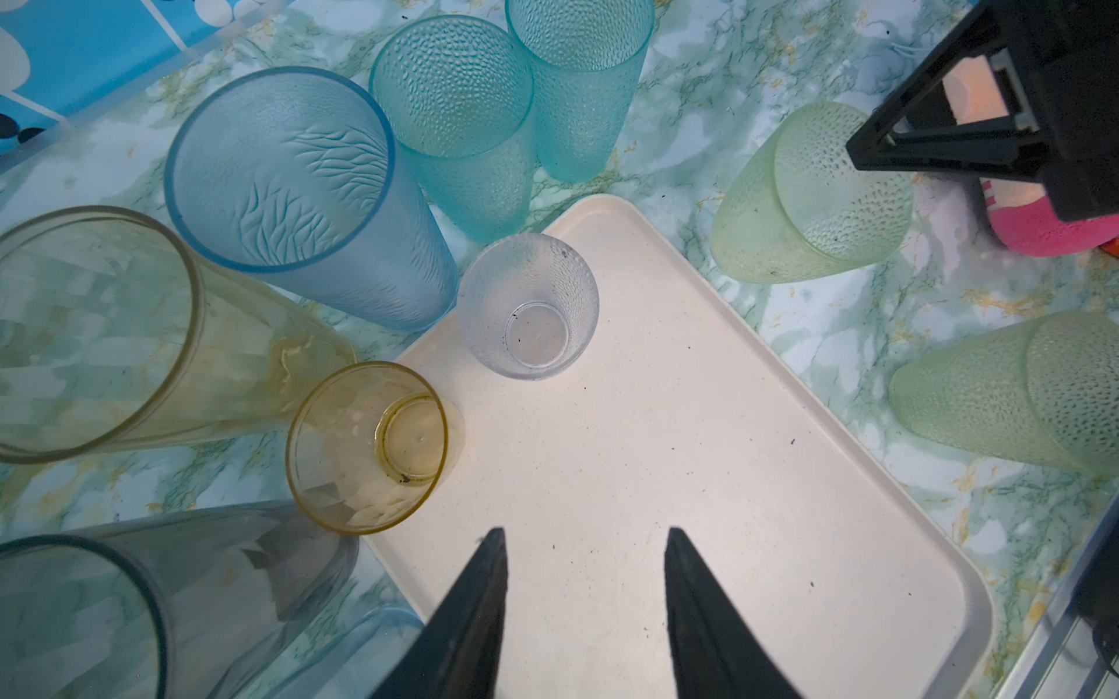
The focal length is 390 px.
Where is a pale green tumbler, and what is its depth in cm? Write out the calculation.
Position in the image: (810, 216)
Edges: (761, 148), (849, 269)
Span in the image = √((849 - 761)² + (269 - 148)²) = 150 px
Physical span ≈ 6.4 cm
Depth = focal length × physical span / span in the image = 390 × 6.4 / 150 = 16.6 cm
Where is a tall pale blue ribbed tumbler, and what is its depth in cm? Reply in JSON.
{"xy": [297, 202], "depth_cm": 20.4}
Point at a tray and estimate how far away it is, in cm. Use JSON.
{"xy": [678, 430], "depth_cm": 27.2}
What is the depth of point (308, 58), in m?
0.320
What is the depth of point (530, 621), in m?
0.240
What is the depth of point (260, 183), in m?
0.181
